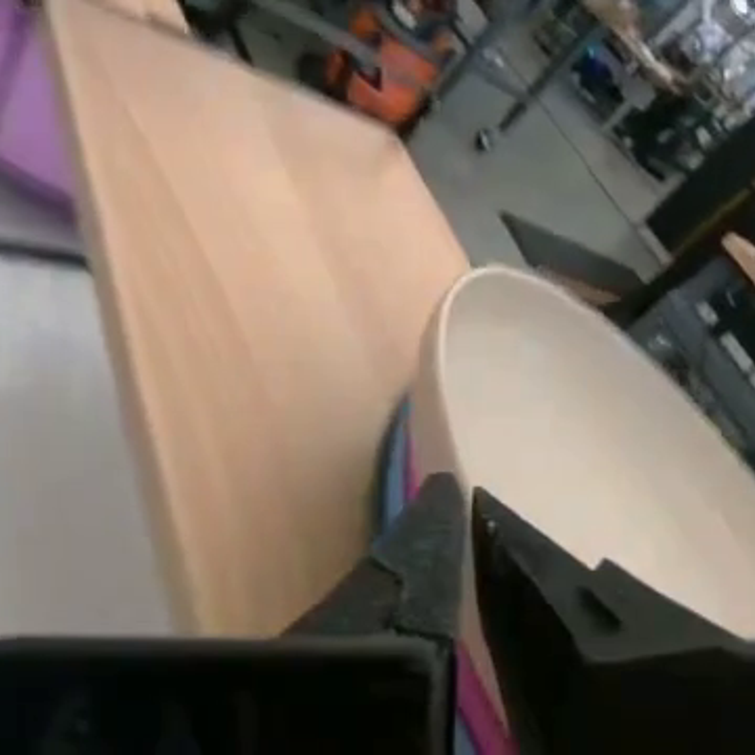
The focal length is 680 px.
how much left or right till im lined up with the beige top plate near (556, 420)
(in inches) Round it. Number only. Positive means left.
-2
Robot, how far forward along the gripper's pointing direction is the beige top plate near (556, 420) from your fingertips in inches? Round it. Number only.
5
